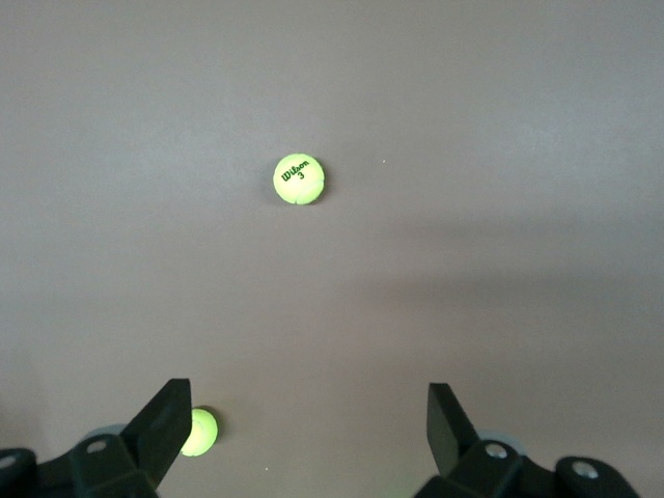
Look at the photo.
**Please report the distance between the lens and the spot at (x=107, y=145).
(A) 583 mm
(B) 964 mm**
A

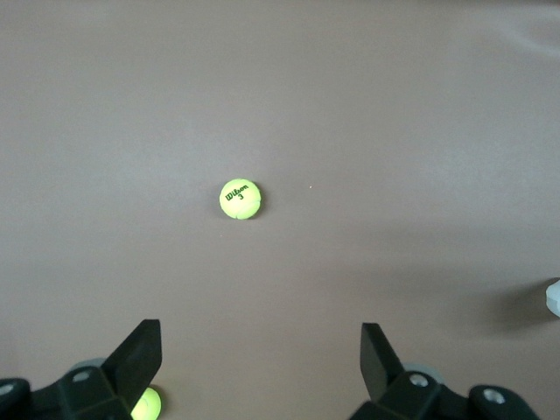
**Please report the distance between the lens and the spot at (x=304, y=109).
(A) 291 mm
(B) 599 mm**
B

